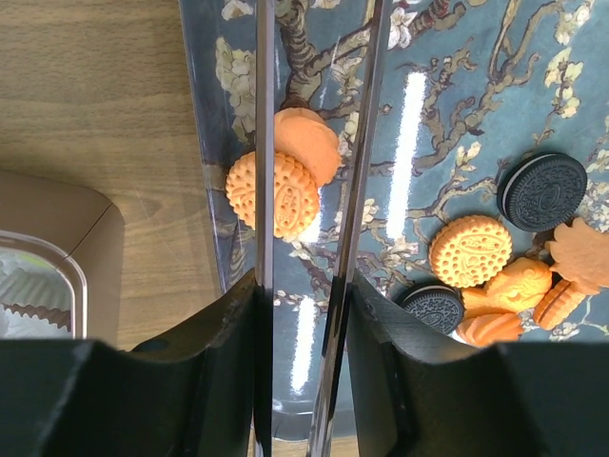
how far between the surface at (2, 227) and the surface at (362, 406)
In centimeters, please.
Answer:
approximately 15.3 centimeters
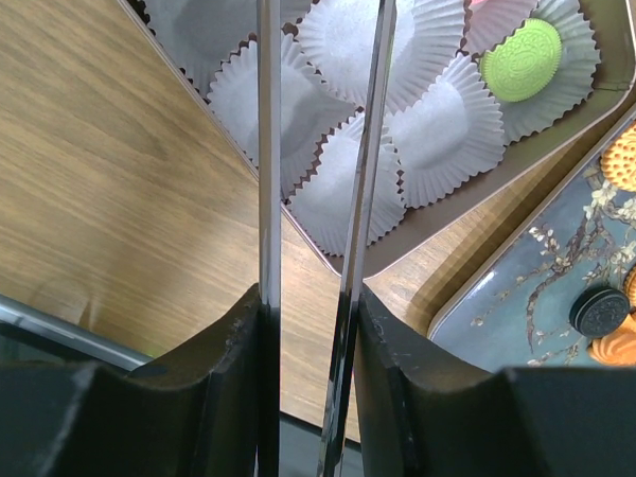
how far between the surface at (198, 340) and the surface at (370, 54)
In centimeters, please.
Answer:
approximately 16.7 centimeters
